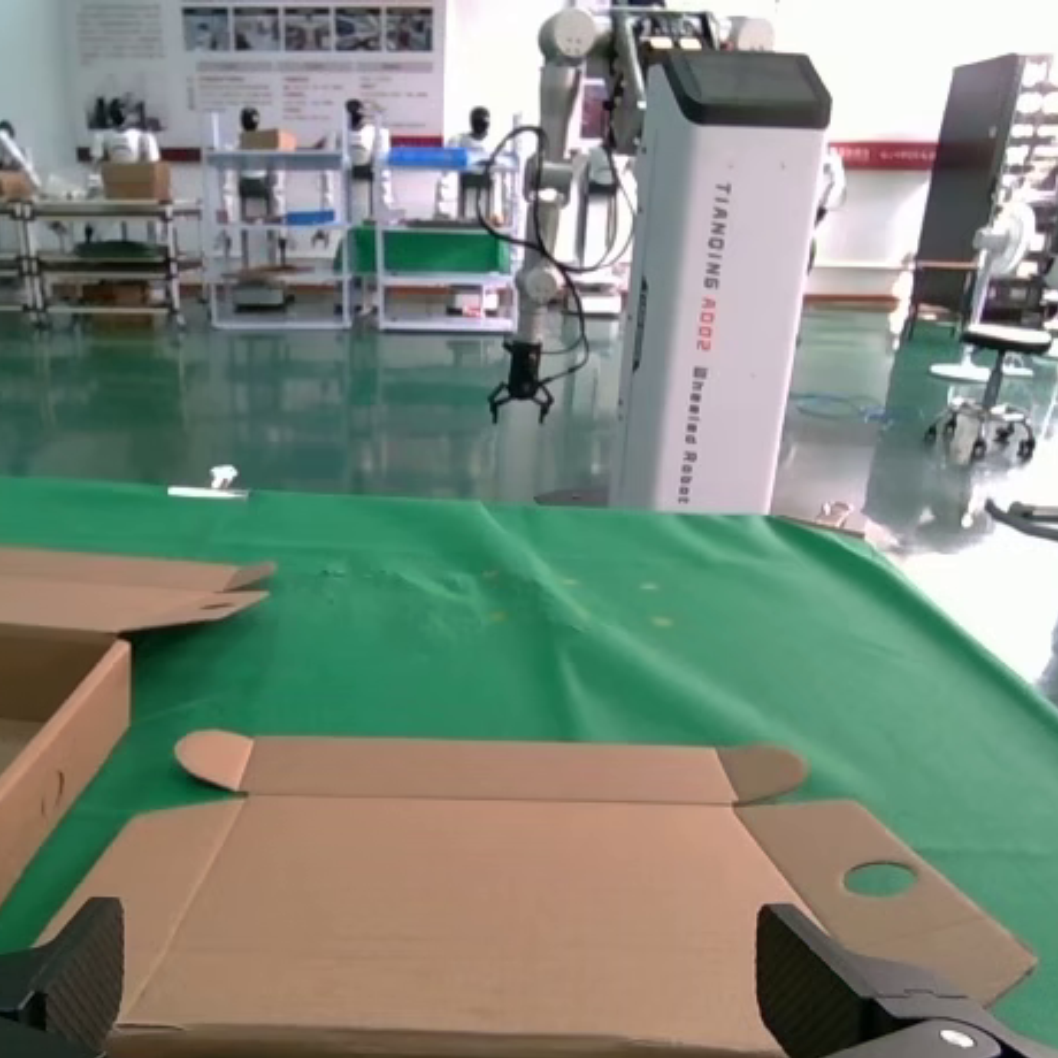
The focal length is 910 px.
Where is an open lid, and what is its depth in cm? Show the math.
Location: (474, 895)
Opposite edges: (83, 878), (979, 907)
Apparent size = sqrt((979 - 83)^2 + (907 - 878)^2) = 896 px
Actual size ≈ 36.2 cm
Depth = focal length * actual size / apparent size = 910 * 36.2 / 896 = 36.8 cm
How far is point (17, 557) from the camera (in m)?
0.684
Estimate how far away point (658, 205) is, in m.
1.578
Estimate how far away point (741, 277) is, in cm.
151.4
